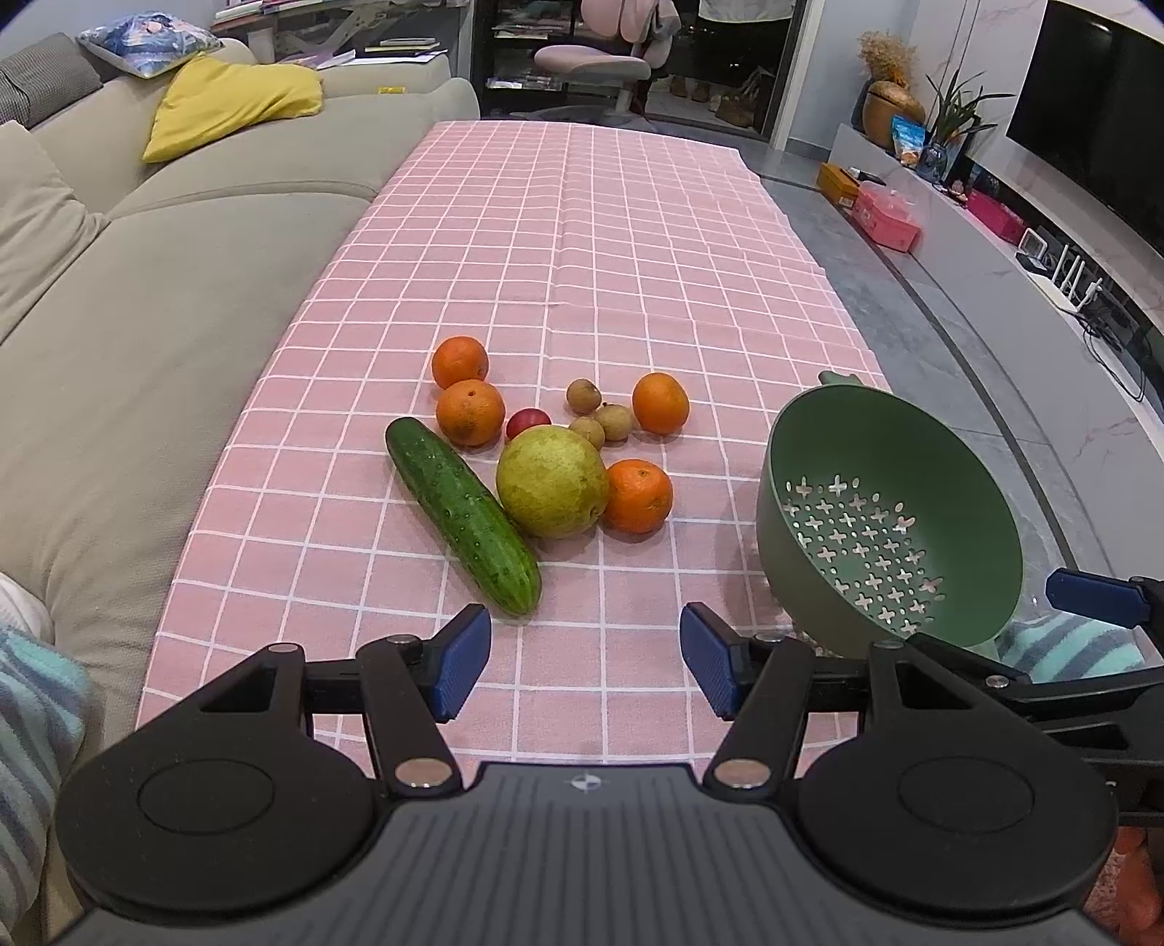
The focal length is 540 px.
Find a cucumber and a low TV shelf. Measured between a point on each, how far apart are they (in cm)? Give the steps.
Cucumber: at (463, 516), depth ≈ 29.9 cm
Low TV shelf: at (983, 240), depth ≈ 137.1 cm
Gap in the image plane ≈ 170.3 cm
Depth gap = 137.1 − 29.9 = 107.2 cm
Straight-line distance = √(gap in the image plane² + depth gap²) = √(170.3² + 107.2²) = 201.2 cm
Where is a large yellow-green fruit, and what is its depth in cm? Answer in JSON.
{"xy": [551, 480], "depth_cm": 29.3}
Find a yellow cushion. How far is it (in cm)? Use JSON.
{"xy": [230, 102], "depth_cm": 80.1}
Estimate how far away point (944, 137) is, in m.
1.580
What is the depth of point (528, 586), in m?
0.287
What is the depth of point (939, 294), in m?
1.609
